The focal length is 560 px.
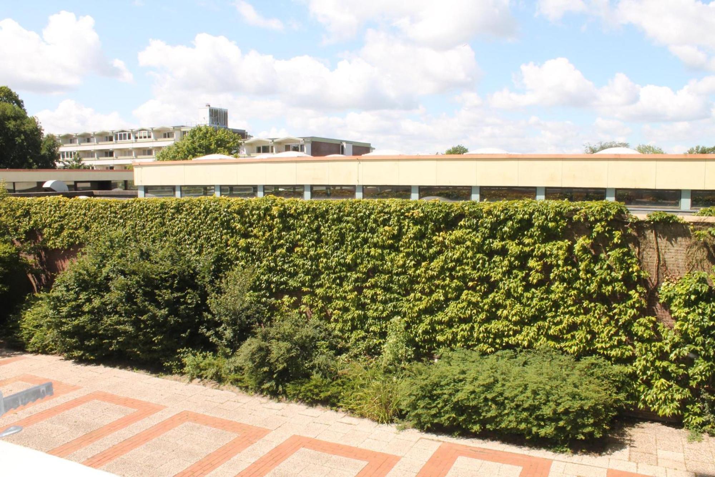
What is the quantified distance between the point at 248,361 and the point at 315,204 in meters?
3.42

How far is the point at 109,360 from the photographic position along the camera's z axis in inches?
505

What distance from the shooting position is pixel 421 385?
8.70 metres

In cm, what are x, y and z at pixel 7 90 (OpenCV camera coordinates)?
(-3696, -1564, 5881)

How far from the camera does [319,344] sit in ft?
35.8

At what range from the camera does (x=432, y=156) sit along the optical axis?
69.3ft

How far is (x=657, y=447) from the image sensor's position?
8055 mm

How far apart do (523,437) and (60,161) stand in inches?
2979

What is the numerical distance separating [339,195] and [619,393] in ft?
53.6

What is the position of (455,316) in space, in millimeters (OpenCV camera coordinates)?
(1772, 1408, 10055)

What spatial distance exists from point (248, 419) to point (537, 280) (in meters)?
5.41

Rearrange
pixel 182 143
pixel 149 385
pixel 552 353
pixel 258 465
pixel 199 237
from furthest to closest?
1. pixel 182 143
2. pixel 199 237
3. pixel 149 385
4. pixel 552 353
5. pixel 258 465

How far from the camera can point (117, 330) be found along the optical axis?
1232cm

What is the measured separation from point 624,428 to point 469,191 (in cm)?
1305

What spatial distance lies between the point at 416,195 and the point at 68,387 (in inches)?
556

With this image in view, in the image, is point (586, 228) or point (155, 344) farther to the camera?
point (155, 344)

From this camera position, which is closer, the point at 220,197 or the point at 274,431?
the point at 274,431

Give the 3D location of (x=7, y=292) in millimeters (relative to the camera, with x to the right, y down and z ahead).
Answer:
(-10310, 1580, 16406)

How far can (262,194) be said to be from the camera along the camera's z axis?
25.5 meters

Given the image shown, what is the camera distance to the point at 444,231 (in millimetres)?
10234

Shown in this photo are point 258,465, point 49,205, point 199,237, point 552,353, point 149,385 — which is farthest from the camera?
point 49,205

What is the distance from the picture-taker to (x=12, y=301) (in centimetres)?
1659
